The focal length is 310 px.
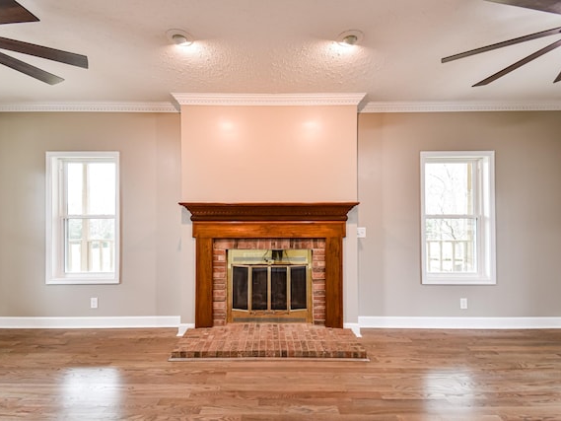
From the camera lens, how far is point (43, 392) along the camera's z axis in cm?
230

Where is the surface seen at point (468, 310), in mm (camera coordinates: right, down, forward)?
(2208, 1171, 3719)

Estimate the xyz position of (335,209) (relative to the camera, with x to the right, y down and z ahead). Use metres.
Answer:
(0.60, -0.01, 3.40)

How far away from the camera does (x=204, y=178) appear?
133 inches

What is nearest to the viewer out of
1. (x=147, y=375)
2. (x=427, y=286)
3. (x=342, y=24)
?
(x=342, y=24)

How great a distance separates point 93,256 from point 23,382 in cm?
152

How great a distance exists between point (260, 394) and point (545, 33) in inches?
118

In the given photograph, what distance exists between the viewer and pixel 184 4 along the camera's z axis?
6.27 feet

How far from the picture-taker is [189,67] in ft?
8.95

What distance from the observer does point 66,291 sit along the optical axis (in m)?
3.58

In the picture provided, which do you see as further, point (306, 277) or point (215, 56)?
point (306, 277)

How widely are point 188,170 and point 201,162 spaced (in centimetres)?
17

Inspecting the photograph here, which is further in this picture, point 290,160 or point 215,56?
point 290,160

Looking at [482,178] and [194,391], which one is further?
[482,178]

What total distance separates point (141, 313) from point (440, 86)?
4.14 meters

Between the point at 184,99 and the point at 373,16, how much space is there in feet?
6.84

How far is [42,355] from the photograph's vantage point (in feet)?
9.44

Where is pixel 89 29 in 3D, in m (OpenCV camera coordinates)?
(-1.35, -1.28, 2.14)

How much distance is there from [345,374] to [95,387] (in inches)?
79.1

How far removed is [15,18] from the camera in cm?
155

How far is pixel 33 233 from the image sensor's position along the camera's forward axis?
358 cm

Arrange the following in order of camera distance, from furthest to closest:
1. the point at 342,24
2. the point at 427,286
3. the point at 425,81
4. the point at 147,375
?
the point at 427,286 → the point at 425,81 → the point at 147,375 → the point at 342,24

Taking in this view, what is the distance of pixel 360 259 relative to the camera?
3711 millimetres
